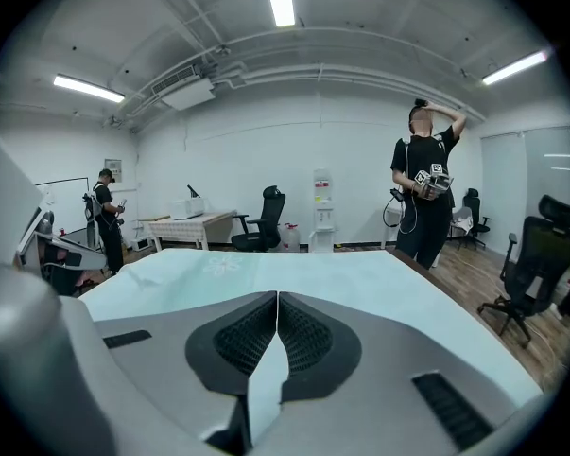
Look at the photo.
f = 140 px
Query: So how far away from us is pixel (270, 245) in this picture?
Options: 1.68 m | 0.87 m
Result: 1.68 m
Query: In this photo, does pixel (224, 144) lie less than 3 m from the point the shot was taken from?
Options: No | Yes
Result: Yes
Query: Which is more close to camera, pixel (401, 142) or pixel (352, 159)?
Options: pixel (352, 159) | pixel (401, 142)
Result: pixel (401, 142)
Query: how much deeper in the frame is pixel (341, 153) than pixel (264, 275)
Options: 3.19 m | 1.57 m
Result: 1.57 m
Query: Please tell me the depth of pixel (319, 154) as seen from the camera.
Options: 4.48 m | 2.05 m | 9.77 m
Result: 2.05 m
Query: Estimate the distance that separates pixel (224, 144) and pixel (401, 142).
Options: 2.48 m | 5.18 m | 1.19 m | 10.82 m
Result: 2.48 m
